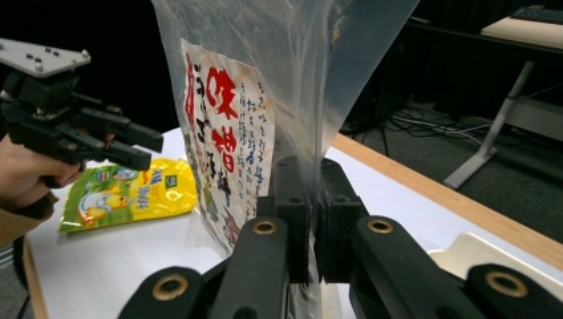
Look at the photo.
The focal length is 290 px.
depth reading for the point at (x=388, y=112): 1.957m
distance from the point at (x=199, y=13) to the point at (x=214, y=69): 0.022m
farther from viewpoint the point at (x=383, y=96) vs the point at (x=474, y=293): the point at (x=383, y=96)
